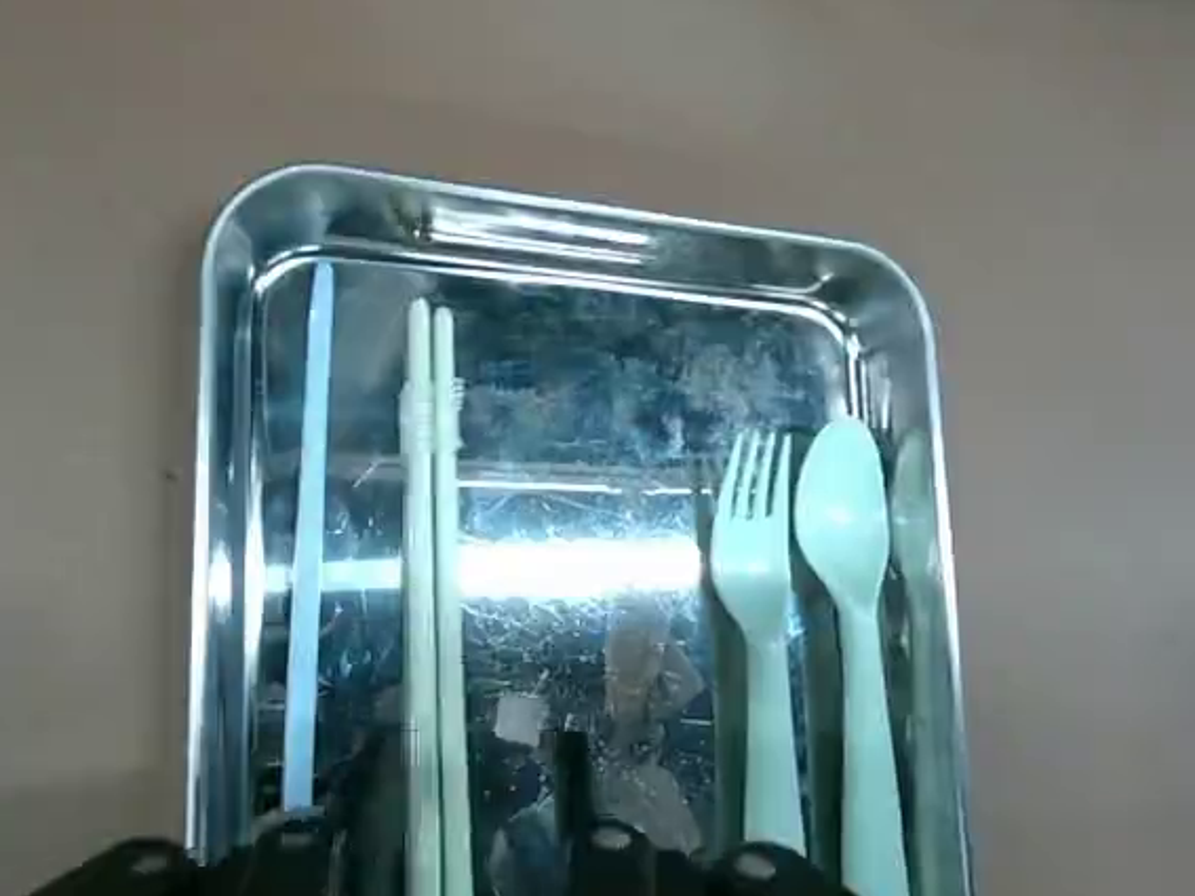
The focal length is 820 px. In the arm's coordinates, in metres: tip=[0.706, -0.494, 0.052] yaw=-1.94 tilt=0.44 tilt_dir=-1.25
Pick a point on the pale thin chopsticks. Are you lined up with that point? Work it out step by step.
Pale thin chopsticks: at (431, 620)
Going straight down, the gripper lands at: (429, 741)
Gap right in the image ~ 0.000 m
Gap up in the image ~ 0.029 m
Image right, in the arm's axes = (cos(yaw), sin(yaw)) = (cos(-1.94), sin(-1.94)) = (-0.361, -0.933)
Image up, in the arm's axes = (-sin(yaw), cos(yaw)) = (0.933, -0.361)
Move = gap right * image right + gap up * image up = 0.000 * (-0.361, -0.933) + 0.029 * (0.933, -0.361) = (0.027, -0.010) m
New position = tip + move = (0.706, -0.494) + (0.027, -0.010) = (0.733, -0.504) m
Distance to move = sqrt(0.027**2 + (-0.010)**2) = 0.029 m
Lined up (within 0.02 m)? 0.029 >= 0.02, so no
